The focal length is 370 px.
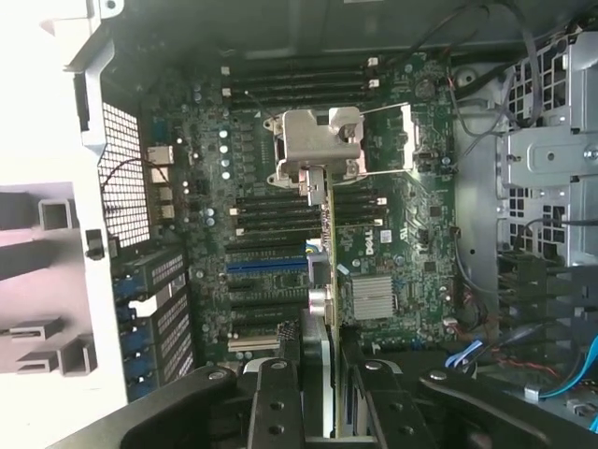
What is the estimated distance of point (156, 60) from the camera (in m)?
0.320

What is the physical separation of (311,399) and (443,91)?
349mm

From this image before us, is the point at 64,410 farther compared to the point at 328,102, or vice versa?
the point at 64,410

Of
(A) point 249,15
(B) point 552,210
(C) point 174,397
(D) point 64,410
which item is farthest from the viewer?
(D) point 64,410

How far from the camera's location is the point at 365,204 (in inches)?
14.93

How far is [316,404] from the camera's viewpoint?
123 millimetres

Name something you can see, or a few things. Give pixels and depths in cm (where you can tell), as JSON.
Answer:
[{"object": "green motherboard", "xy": [403, 253], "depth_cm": 38.9}, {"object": "gpu", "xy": [323, 271]}]

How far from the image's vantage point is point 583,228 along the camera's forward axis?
309mm

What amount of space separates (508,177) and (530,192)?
74 mm

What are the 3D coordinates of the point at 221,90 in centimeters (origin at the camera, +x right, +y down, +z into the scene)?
(-7.6, -13.8, 36.4)

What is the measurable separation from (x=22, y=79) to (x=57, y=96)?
39 millimetres

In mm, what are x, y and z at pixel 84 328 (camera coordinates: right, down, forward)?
(-237, 110, 404)

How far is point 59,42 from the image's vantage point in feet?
0.730

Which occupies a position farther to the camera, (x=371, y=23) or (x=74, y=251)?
(x=74, y=251)

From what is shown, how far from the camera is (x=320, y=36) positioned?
0.325 metres

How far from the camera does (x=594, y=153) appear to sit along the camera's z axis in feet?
0.998

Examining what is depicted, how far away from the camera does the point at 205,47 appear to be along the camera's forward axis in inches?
13.08

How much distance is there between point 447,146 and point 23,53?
0.450m
